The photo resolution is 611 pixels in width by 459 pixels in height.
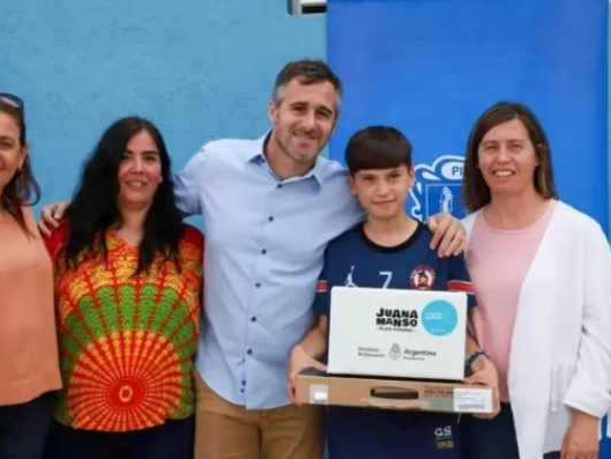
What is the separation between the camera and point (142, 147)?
8.10ft

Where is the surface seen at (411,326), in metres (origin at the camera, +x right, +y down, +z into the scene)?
(0.31, 0.28, 2.18)

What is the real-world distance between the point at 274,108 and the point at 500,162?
0.78 metres

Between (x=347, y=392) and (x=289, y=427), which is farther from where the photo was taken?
(x=289, y=427)

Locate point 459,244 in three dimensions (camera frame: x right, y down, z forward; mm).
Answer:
(468, 46, 2300)

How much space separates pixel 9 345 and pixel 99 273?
35 centimetres

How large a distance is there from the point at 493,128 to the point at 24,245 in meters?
1.51

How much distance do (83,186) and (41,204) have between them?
5.86 feet

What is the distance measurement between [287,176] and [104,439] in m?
1.06

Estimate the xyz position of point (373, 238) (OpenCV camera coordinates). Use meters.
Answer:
(0.21, 0.03, 2.36)

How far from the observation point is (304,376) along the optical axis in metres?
2.16

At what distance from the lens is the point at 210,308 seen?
2.56m

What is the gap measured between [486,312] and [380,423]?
0.47 meters

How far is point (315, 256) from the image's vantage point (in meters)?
2.48

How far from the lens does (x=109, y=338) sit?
233 cm

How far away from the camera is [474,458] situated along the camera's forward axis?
238 centimetres

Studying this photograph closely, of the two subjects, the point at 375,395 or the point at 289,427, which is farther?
the point at 289,427

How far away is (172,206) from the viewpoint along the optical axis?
2568 mm

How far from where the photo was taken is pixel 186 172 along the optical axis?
269 centimetres

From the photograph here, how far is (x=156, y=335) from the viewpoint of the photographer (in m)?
2.37
